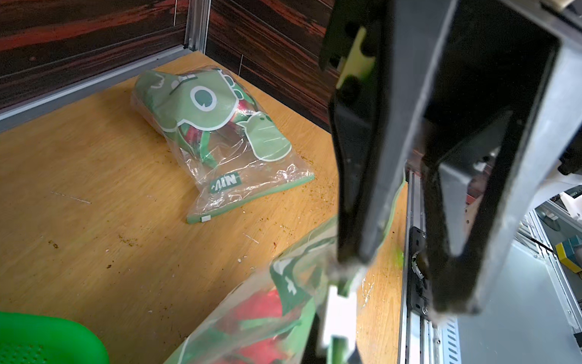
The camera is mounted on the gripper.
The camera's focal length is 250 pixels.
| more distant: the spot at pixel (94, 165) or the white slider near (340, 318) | The spot at pixel (94, 165) |
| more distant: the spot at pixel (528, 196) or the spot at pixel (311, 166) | The spot at pixel (311, 166) |
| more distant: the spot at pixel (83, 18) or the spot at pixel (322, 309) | The spot at pixel (83, 18) |
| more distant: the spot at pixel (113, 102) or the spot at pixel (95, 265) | The spot at pixel (113, 102) |
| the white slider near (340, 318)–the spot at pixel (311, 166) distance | 55.1 cm |
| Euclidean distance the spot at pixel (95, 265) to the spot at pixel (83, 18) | 40.0 cm |
